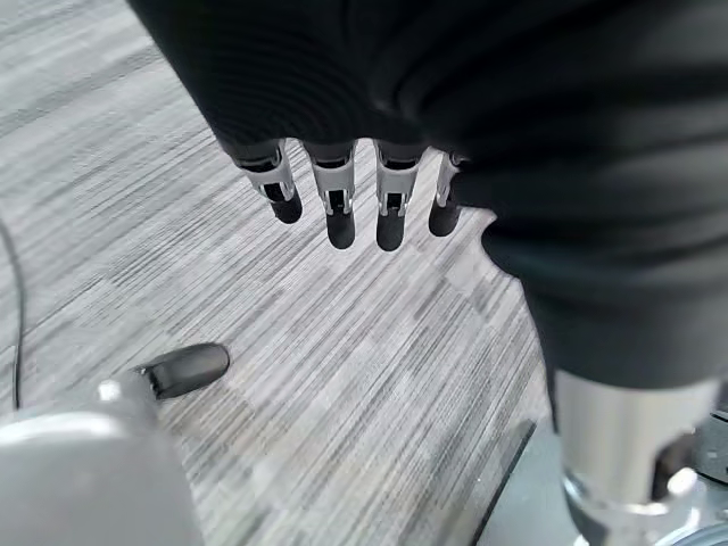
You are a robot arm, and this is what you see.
Prompt: closest to cam between the spot at pixel <539, 364> and the spot at pixel <548, 332>?
Response: The spot at pixel <548, 332>.

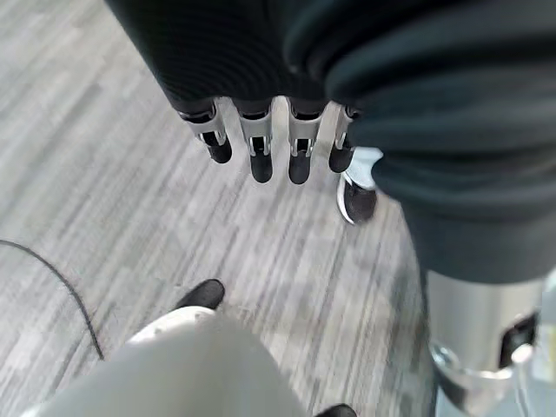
Prompt: closest to cam between the spot at pixel <472, 301> and the spot at pixel <219, 223>?
Response: The spot at pixel <472, 301>.

